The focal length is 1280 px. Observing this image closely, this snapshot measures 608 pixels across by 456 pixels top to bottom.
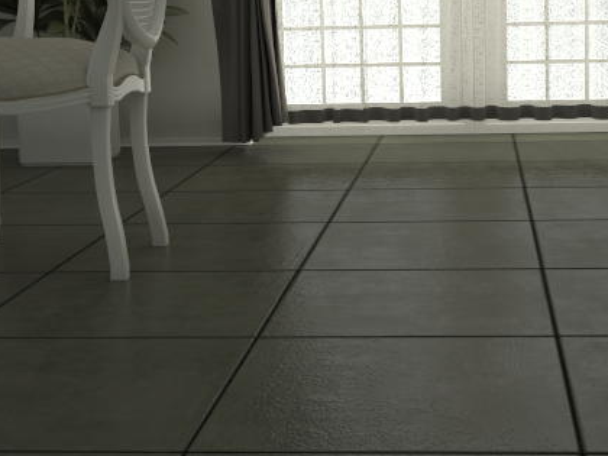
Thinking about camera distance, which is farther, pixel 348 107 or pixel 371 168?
pixel 348 107

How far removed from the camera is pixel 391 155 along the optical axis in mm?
5074

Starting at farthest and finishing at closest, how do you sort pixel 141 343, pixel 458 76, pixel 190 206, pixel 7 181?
pixel 458 76 → pixel 7 181 → pixel 190 206 → pixel 141 343

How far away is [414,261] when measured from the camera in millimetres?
3165

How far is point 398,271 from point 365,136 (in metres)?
2.70

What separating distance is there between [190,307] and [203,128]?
9.38 ft

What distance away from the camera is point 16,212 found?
407 cm

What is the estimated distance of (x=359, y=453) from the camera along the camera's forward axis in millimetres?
1907

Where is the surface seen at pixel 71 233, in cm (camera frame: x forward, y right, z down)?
(368, -66, 1)

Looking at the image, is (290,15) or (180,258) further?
(290,15)

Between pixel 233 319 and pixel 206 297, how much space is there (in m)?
0.21

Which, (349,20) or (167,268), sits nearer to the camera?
(167,268)

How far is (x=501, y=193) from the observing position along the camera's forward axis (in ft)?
13.5

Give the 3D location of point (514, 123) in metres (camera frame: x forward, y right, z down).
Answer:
(5.64, 0.94, -0.46)

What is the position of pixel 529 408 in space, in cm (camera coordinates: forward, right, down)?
(207, 36, 29)

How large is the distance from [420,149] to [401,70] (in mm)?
396

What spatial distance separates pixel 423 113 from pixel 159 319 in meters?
2.82

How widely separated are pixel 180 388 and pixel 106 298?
71 centimetres

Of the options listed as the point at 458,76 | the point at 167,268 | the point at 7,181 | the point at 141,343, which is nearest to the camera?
the point at 141,343

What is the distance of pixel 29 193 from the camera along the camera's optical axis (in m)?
4.43

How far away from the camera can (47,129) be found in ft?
16.6

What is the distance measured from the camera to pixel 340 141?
5.59 m

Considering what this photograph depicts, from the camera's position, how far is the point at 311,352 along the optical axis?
95.6 inches
